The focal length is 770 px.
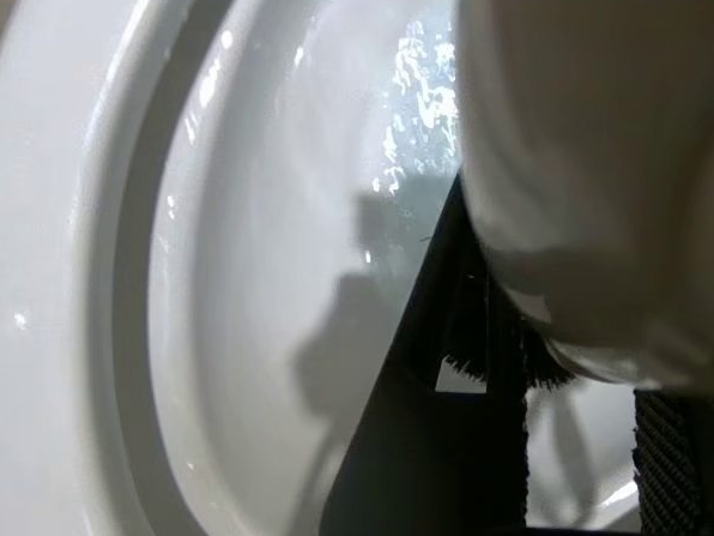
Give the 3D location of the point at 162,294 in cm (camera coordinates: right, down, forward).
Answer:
(-7.5, 0.9, 32.6)

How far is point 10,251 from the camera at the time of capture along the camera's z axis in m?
0.28

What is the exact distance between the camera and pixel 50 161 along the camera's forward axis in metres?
0.28

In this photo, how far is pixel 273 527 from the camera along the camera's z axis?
35.0 cm

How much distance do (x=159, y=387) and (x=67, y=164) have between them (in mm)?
99

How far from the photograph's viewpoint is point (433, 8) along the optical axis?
0.39 metres

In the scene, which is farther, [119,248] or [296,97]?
[296,97]

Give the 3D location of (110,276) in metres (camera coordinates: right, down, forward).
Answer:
(-0.087, 0.002, 0.298)

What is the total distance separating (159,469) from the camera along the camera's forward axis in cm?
32.5

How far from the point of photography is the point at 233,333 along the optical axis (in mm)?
362

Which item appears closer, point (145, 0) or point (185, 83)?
point (145, 0)

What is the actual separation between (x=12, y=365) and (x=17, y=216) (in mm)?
49

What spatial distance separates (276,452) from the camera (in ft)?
1.20

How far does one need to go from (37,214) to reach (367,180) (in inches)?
6.62

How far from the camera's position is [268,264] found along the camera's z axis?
0.38 meters

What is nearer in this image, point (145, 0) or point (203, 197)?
point (145, 0)

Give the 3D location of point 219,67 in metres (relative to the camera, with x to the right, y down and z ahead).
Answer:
(-0.056, -0.083, 0.329)

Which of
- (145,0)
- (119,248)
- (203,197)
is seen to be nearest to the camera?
(145,0)

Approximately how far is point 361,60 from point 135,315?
160 millimetres

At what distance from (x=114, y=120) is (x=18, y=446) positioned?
11.2 centimetres

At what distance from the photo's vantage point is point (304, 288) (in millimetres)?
388

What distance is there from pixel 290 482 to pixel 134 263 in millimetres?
123

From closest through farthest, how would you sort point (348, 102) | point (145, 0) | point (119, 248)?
1. point (145, 0)
2. point (119, 248)
3. point (348, 102)
